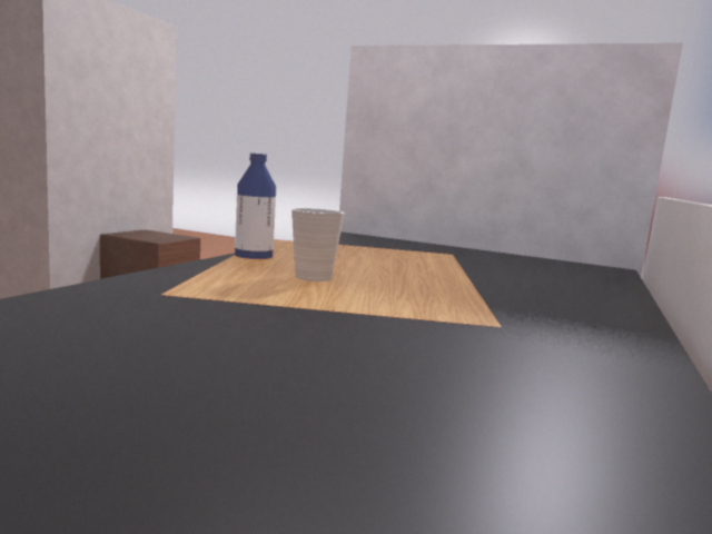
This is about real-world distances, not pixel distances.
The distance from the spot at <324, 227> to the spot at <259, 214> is 19.2 cm.
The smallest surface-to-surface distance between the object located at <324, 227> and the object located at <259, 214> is 11.5 cm.
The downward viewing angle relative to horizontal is 11°.
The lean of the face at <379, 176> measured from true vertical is 0°.
